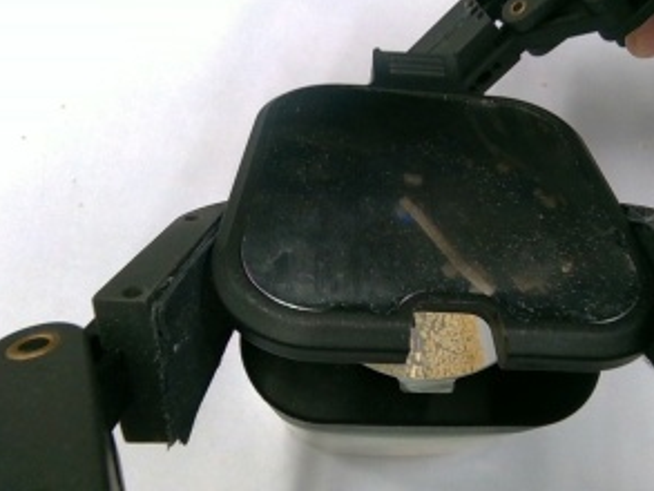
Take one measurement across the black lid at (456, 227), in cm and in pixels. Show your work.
Actual size ≈ 7.1 cm
Edges: (225, 220), (631, 234)
Apparent size = √((631 − 225)² + (234 − 220)²) = 406 px
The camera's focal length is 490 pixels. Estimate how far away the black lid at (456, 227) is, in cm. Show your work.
Depth = focal length × actual size / apparent size = 490 × 7.1 / 406 = 8.6 cm
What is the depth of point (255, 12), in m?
0.257
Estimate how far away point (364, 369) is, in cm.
8.4
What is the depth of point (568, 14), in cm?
14.0
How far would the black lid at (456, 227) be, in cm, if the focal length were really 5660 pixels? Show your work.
Depth = focal length × actual size / apparent size = 5660 × 7.1 / 406 = 99.0 cm
